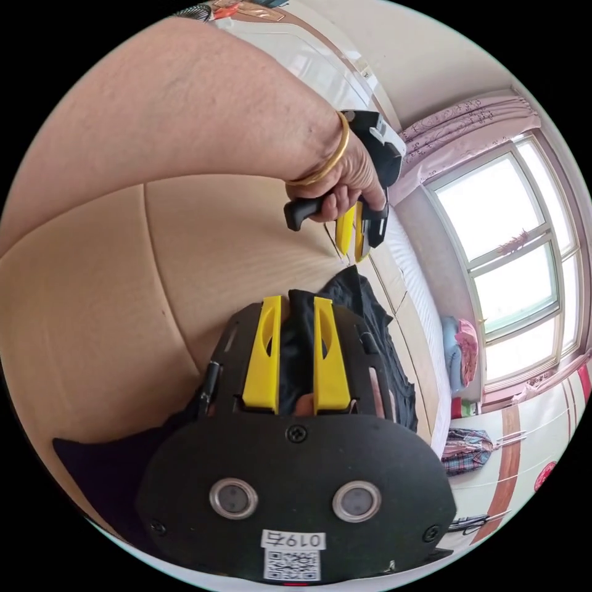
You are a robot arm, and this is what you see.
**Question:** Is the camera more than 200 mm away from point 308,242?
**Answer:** yep

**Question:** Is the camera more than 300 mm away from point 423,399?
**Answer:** yep

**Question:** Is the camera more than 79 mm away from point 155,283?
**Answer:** yep

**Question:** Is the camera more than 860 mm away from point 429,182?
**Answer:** yep

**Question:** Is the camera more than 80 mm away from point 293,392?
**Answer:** yep

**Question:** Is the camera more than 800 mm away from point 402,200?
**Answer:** yep

